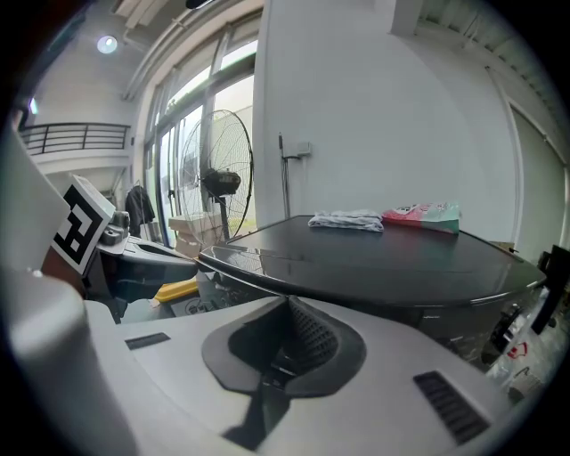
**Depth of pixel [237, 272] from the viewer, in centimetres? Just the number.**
14.4

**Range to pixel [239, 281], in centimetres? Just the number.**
14.1

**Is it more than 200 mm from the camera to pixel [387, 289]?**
no

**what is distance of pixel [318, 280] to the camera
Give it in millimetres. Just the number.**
125

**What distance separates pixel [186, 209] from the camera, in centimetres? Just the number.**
184.0

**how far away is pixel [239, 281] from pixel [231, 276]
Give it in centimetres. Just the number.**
1.4

